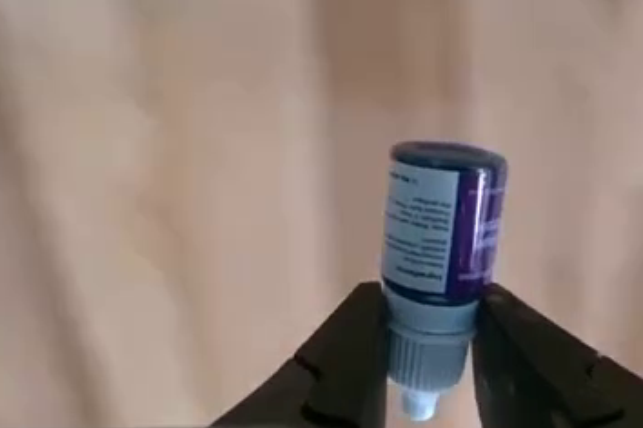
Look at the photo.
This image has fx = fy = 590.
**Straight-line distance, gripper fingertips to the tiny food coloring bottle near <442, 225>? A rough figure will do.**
2 centimetres.

